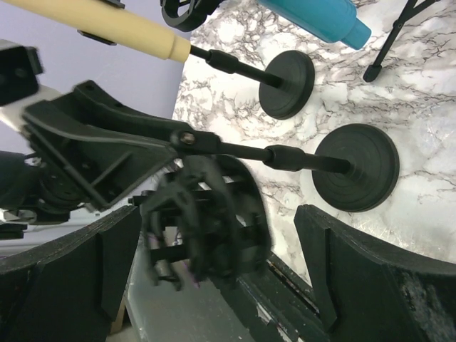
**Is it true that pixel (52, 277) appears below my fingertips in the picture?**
Yes

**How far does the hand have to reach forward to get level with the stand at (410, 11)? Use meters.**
Approximately 0.218 meters

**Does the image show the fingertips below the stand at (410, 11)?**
Yes

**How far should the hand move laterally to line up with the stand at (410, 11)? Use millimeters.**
Right: 188 millimeters

